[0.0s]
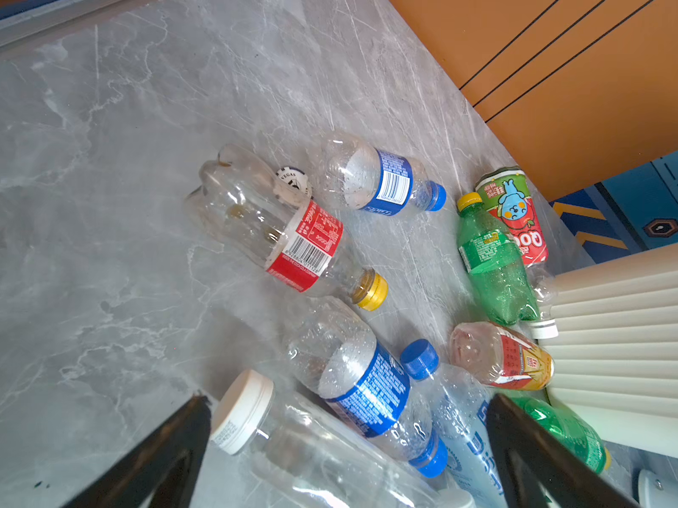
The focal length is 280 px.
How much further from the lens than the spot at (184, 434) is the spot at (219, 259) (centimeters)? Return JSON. {"estimate_cm": 14.0}
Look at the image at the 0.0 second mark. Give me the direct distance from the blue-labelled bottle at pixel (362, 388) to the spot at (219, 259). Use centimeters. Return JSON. {"estimate_cm": 13.7}
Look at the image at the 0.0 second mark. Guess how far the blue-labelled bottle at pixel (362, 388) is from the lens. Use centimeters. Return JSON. {"estimate_cm": 19.4}
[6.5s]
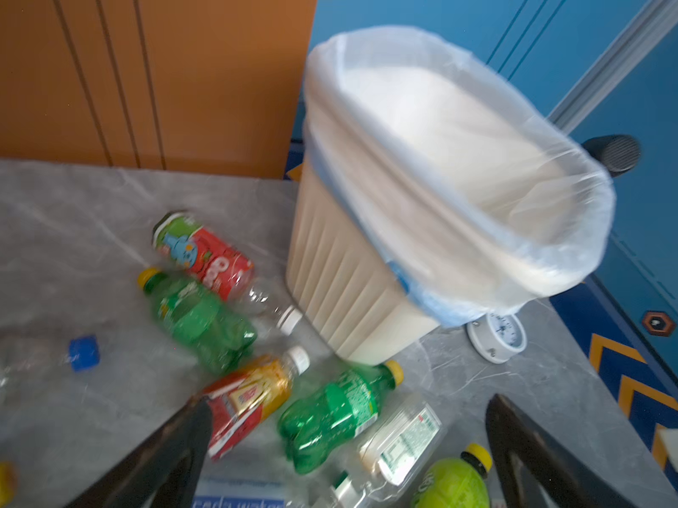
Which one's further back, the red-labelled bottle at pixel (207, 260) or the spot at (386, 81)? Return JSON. {"estimate": "red-labelled bottle at pixel (207, 260)"}
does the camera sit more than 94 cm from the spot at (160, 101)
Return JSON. {"estimate": false}
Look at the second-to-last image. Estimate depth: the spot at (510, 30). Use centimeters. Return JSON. {"estimate_cm": 39.9}
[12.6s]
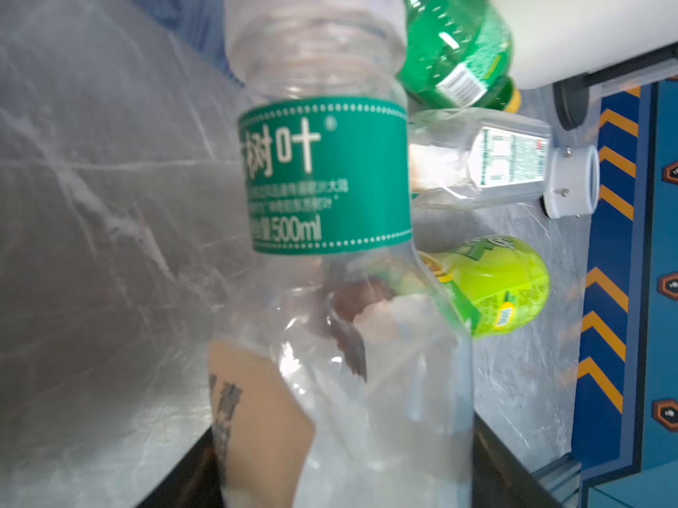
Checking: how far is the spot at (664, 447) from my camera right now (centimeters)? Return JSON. {"estimate_cm": 43.7}
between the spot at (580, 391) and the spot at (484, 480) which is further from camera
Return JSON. {"estimate": "spot at (580, 391)"}
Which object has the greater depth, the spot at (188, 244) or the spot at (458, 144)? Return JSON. {"estimate": "spot at (458, 144)"}
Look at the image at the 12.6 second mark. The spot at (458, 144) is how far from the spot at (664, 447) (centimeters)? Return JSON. {"estimate_cm": 63.2}
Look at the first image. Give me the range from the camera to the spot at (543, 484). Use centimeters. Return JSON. {"estimate_cm": 6.8}
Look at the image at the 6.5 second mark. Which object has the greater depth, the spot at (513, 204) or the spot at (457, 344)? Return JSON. {"estimate": "spot at (457, 344)"}
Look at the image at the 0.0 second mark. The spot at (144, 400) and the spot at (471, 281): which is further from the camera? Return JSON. {"estimate": "spot at (471, 281)"}
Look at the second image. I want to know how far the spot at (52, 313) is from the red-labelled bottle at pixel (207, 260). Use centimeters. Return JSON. {"estimate_cm": 16.8}
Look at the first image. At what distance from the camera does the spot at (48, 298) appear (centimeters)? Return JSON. {"estimate_cm": 17.3}
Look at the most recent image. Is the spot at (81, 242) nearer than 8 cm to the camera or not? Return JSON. {"estimate": false}
